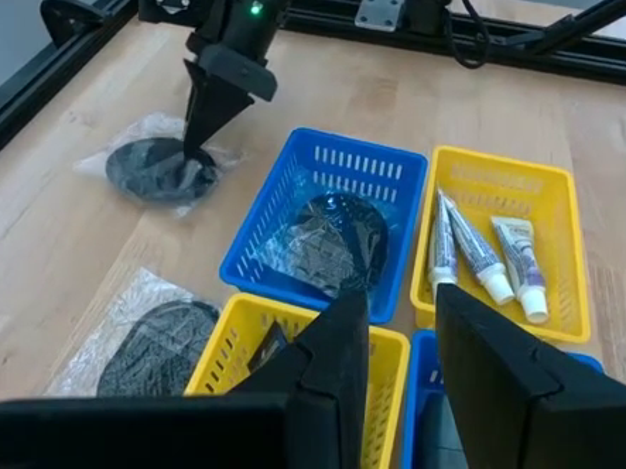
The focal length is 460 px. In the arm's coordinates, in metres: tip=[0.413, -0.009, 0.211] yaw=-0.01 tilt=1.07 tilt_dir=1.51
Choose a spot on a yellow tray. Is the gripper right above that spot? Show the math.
Yellow tray: pixel (544, 188)
Going straight down, the gripper lands: below the image
Error right in the image ~ 0.156 m
Error up in the image ~ 0.208 m
Image right, in the arm's axes = (cos(yaw), sin(yaw)) = (cos(-0.01), sin(-0.01)) = (1.000, -0.010)
Image up, in the arm's axes = (-sin(yaw), cos(yaw)) = (0.010, 1.000)
Move = error right * image right + error up * image up = 0.156 * (1.000, -0.010) + 0.208 * (0.010, 1.000) = (0.158, 0.206) m
New position = tip + move = (0.413, -0.009) + (0.158, 0.206) = (0.571, 0.197) m
Length of the move = sqrt(0.158**2 + 0.206**2) = 0.260 m
Lined up (within 0.02 m)? 0.260 >= 0.02, so no
